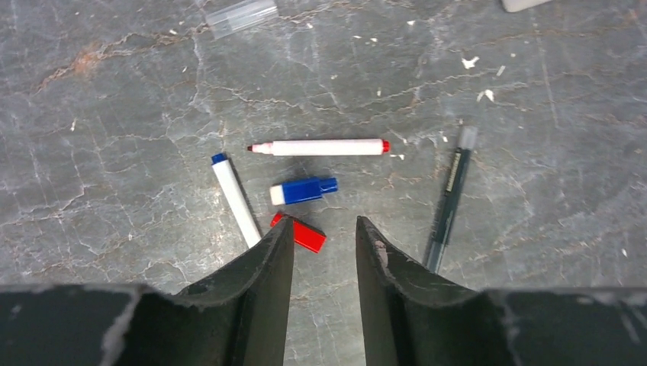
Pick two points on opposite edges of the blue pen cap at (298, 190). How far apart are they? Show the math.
True span ~ 4.0 cm
Edges: (271, 196), (336, 183)
Span in the image = sqrt((336 - 271)**2 + (196 - 183)**2) = 66 px
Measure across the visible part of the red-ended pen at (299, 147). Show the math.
True span ~ 8.6 cm
Edges: (248, 147), (389, 147)
Span in the image = 389 - 248 = 141 px
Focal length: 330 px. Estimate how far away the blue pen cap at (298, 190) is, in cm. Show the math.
Distance = focal length * true span / span in the image = 330 * 4.0 / 66 = 20.0 cm
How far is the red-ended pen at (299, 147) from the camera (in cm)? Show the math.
Distance = focal length * true span / span in the image = 330 * 8.6 / 141 = 20.1 cm
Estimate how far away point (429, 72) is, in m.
0.21
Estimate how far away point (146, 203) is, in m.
0.20
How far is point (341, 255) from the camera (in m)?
0.21
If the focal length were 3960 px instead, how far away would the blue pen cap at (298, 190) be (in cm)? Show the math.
Distance = focal length * true span / span in the image = 3960 * 4.0 / 66 = 240.0 cm
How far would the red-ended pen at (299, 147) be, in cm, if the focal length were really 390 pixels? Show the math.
Distance = focal length * true span / span in the image = 390 * 8.6 / 141 = 23.8 cm
